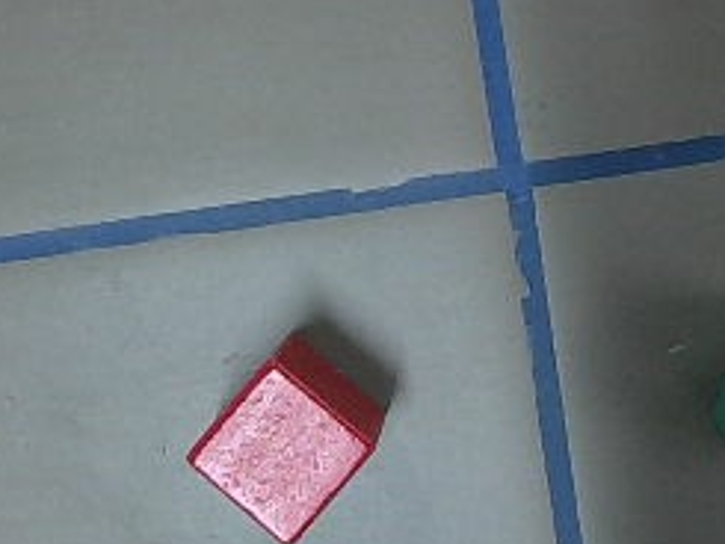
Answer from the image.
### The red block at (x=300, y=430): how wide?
I'd say 5.8cm.

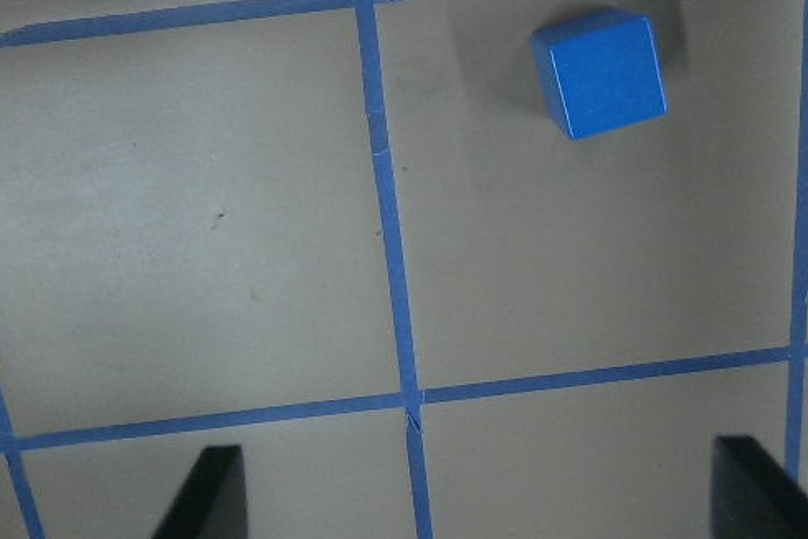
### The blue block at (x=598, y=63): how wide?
I'd say 5.8cm.

